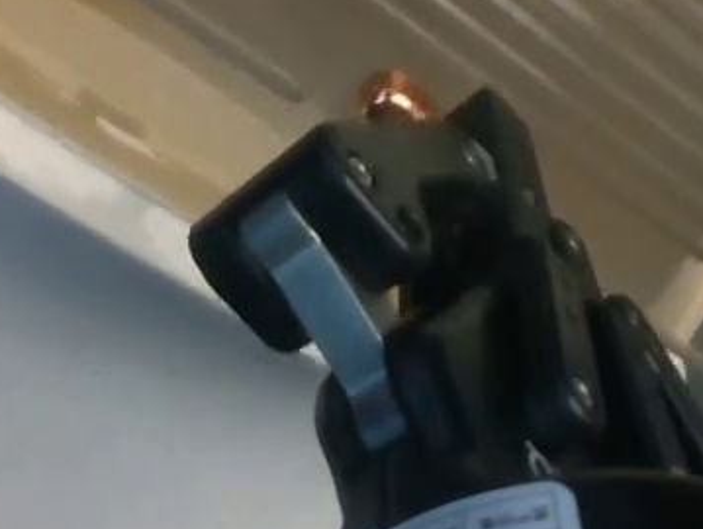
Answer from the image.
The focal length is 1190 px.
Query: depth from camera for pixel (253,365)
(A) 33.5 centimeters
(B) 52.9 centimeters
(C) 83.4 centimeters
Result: B
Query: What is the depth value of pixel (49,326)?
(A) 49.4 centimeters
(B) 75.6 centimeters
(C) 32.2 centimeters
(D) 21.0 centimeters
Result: A
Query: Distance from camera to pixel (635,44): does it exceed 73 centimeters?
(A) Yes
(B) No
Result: B
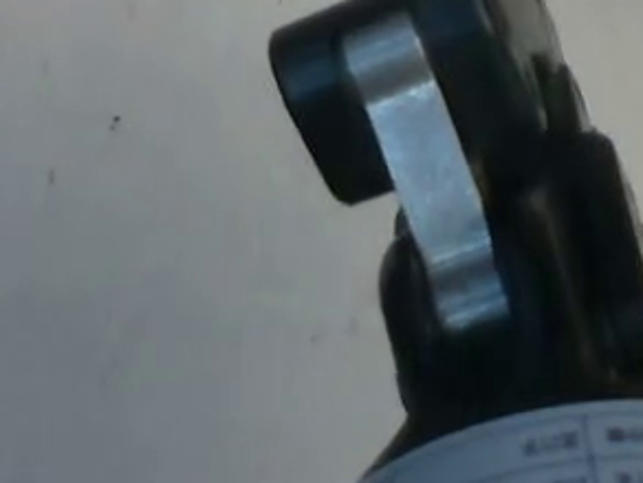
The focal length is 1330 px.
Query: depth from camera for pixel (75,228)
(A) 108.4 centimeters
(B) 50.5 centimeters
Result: B
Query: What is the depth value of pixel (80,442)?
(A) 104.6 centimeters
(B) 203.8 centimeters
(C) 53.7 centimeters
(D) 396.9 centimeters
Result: C
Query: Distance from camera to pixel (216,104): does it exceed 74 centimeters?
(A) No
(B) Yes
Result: A
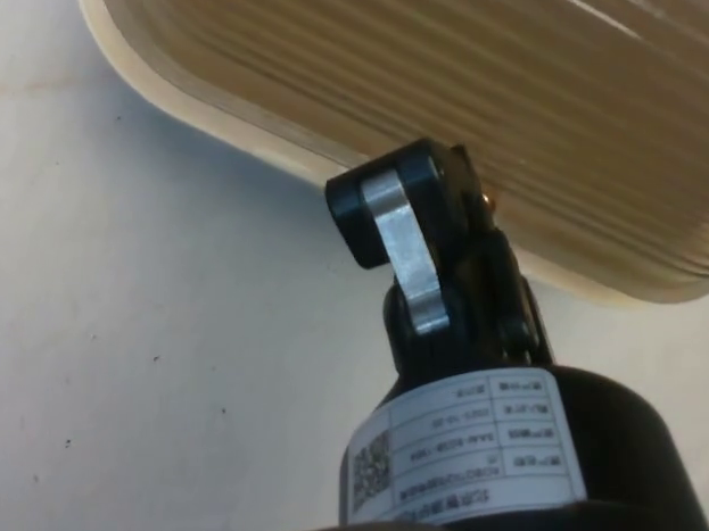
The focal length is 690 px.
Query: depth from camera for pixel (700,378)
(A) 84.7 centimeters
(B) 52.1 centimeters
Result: B
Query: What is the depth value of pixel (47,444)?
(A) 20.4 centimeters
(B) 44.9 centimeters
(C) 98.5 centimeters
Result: B
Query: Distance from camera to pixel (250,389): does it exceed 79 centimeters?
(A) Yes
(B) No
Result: B
